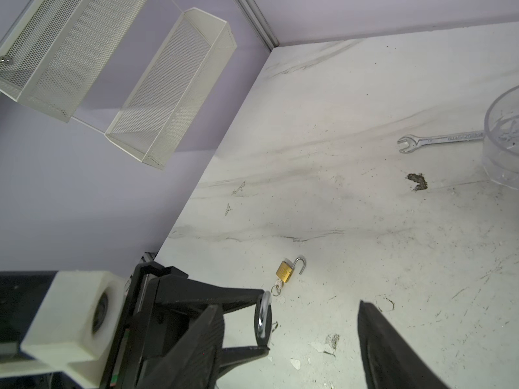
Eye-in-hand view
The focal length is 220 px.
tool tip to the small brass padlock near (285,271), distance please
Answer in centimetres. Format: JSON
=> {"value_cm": 29.3}
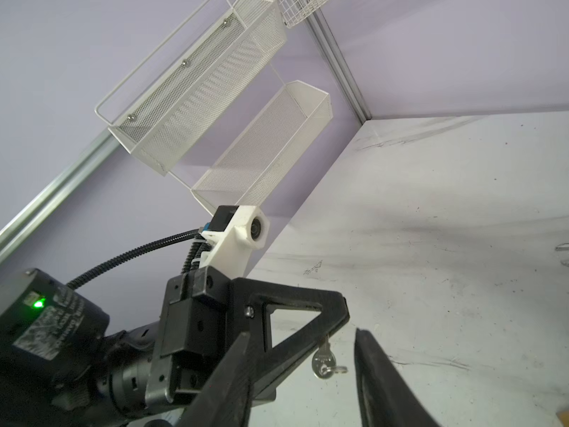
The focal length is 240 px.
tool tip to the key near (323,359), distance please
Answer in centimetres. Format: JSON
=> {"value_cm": 6.3}
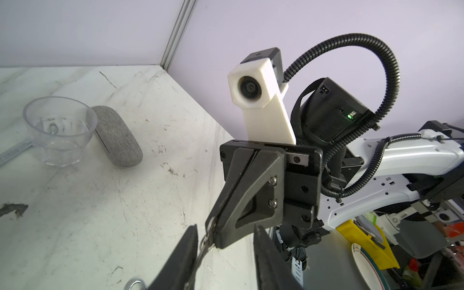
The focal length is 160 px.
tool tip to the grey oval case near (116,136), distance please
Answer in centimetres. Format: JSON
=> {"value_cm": 35.5}
